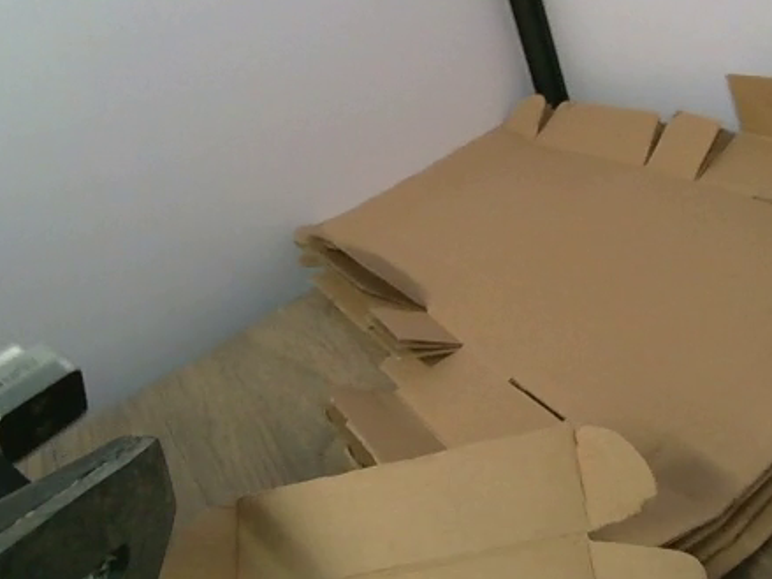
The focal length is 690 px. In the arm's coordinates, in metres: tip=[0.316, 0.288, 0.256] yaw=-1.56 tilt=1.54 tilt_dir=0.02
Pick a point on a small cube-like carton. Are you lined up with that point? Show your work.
Small cube-like carton: pixel (458, 551)
Spot straight below the gripper: below the picture
Gap right in the picture ≈ -0.067 m
Gap up in the picture ≈ 0.142 m
Picture right, in the arm's axes = (cos(yaw), sin(yaw)) = (cos(-1.56), sin(-1.56)) = (0.011, -1.000)
Picture up, in the arm's axes = (-sin(yaw), cos(yaw)) = (1.000, 0.011)
Move = gap right * picture right + gap up * picture up = -0.067 * (0.011, -1.000) + 0.142 * (1.000, 0.011) = (0.141, 0.069) m
New position = tip + move = (0.316, 0.288) + (0.141, 0.069) = (0.457, 0.357) m
Distance to move = sqrt(0.141^2 + 0.069^2) = 0.157 m
Lined up (within 0.02 m)? 0.157 >= 0.02, so no
